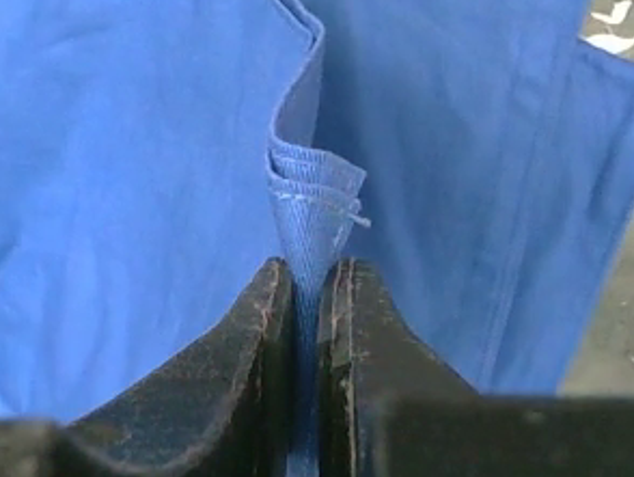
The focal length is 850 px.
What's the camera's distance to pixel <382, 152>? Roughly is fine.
33 cm.
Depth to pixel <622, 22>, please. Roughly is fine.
31 cm.
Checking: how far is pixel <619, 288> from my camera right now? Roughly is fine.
32 cm.
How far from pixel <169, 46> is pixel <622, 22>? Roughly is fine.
17 cm.
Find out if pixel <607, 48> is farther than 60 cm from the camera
No.
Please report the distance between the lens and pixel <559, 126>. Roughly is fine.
31 cm.
